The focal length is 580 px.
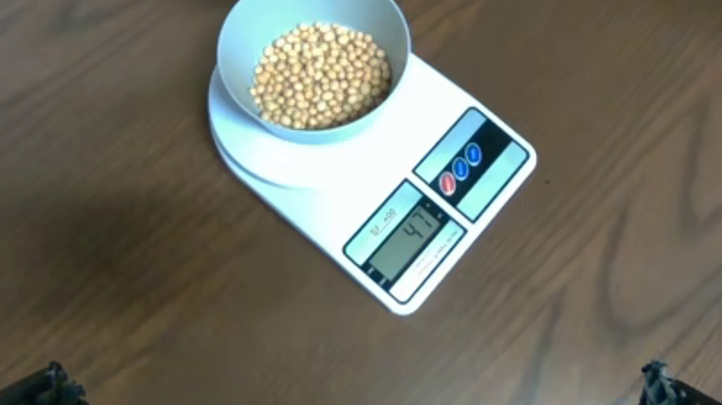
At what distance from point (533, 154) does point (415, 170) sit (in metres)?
0.086

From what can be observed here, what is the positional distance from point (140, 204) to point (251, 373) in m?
0.148

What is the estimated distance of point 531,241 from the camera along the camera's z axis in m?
0.406

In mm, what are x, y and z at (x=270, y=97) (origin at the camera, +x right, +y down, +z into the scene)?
(-61, -71, 393)

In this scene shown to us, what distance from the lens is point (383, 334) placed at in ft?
1.270

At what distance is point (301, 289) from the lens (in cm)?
39.8

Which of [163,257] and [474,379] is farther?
[163,257]

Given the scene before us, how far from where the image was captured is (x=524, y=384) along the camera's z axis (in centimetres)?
37.5

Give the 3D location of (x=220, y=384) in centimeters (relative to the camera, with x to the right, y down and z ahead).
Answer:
(-9.2, 11.9, 37.9)

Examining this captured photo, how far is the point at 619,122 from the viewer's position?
436mm

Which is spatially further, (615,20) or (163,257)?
(615,20)

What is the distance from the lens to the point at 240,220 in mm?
415

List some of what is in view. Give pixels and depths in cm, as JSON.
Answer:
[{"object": "bowl", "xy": [369, 9], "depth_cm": 39.1}, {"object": "beans", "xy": [319, 75], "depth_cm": 39.5}]

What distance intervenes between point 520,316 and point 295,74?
0.736 feet

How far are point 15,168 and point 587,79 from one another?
17.32 inches

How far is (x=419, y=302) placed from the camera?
380mm

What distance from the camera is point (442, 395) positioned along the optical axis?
0.374m

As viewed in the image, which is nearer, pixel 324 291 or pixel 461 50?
pixel 324 291
